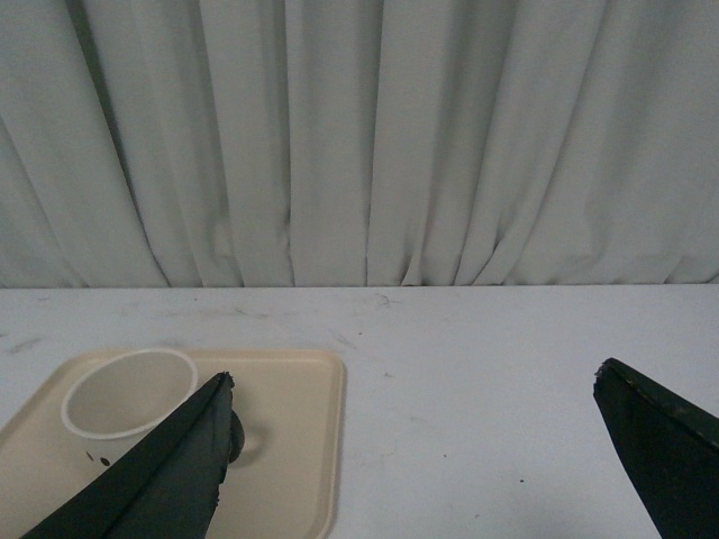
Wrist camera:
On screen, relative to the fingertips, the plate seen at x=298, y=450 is lower.
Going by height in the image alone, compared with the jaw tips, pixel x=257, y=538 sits lower.
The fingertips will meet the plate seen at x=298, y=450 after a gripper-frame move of 2.5 inches left, 10.1 inches down and 7.2 inches forward.
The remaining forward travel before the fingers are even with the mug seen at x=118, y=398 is 7.9 inches.
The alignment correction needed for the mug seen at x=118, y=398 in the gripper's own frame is 8.5 inches left and 8.4 inches down.
